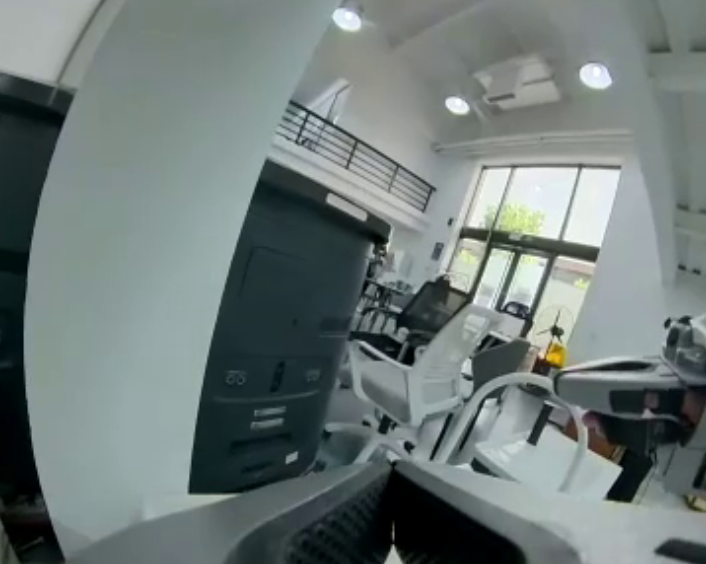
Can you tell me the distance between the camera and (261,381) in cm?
70.8

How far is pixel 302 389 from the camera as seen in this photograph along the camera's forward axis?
0.807 meters

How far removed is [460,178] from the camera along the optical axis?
679.1 cm

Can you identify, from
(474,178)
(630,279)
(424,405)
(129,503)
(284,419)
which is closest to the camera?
(129,503)

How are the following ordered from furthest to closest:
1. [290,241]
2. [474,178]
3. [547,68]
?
[474,178]
[547,68]
[290,241]

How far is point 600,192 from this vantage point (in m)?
4.348

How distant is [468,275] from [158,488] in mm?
6737

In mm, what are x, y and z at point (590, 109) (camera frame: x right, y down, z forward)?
(3984, -3155, 3943)

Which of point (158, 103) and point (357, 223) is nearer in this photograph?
point (158, 103)

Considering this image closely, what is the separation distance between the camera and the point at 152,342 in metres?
0.299

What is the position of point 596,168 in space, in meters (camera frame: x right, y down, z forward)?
(4.478, -2.289, 4.456)

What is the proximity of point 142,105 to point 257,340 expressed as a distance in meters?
0.529

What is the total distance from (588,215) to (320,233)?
585.9cm

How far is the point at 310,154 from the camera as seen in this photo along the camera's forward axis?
5.569 metres

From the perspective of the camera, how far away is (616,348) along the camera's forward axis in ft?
11.044

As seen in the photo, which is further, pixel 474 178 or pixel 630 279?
pixel 474 178

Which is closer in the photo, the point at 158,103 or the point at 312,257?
the point at 158,103

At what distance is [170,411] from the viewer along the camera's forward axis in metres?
0.321

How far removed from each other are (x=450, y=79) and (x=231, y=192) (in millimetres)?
6786

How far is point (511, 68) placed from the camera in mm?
4248

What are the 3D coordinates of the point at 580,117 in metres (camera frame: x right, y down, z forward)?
(3.871, -3.040, 4.102)

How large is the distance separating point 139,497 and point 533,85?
6.590m

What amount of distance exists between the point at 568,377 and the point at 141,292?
419mm
